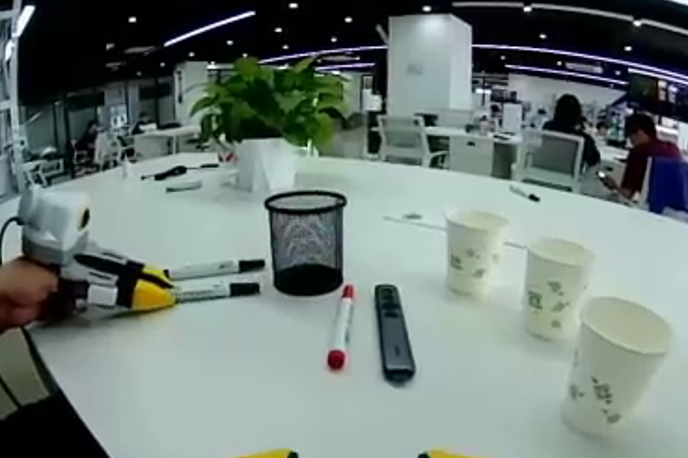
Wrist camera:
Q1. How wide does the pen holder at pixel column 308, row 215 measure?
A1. Approximately 76 mm

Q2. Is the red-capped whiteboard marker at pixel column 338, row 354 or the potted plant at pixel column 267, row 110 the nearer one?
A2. The red-capped whiteboard marker

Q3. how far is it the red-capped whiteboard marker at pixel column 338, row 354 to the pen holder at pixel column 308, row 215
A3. Approximately 151 mm

